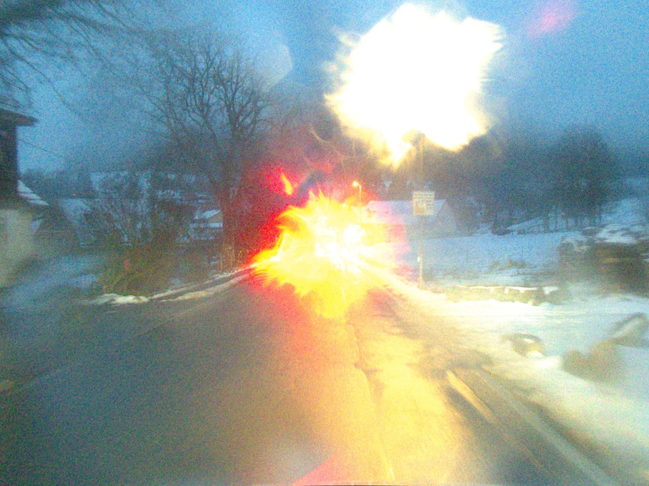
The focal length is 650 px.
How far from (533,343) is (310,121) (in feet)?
143

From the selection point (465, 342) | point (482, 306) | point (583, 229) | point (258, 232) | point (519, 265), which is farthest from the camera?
point (258, 232)

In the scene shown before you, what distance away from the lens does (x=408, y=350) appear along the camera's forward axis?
908cm

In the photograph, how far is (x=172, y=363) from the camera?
27.4 ft

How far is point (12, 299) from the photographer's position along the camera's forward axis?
1980 centimetres

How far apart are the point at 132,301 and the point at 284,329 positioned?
10490 millimetres

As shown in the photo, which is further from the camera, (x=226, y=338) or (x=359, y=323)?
(x=359, y=323)

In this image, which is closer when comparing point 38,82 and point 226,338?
point 226,338

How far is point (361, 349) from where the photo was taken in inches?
364

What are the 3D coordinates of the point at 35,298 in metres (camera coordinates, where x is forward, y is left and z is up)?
(21.24, 9.18, -1.68)

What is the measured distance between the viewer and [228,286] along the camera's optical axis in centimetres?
2495

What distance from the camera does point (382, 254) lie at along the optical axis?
72.2m

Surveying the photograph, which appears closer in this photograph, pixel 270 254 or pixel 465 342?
pixel 465 342

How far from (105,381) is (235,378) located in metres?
1.50

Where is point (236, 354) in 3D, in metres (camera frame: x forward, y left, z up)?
(8.99, 1.20, -1.45)

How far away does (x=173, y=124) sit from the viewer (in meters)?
45.4

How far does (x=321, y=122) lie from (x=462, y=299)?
30914 millimetres

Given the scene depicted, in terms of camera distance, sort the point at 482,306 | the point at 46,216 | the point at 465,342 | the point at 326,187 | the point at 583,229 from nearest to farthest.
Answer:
the point at 465,342 < the point at 482,306 < the point at 46,216 < the point at 583,229 < the point at 326,187

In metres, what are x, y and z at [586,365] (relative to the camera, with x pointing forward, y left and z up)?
(6.99, -2.83, -1.26)

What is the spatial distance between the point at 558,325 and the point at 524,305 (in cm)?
315

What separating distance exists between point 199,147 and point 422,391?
39347 mm

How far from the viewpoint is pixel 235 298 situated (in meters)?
18.2

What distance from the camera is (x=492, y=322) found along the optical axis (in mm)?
11910
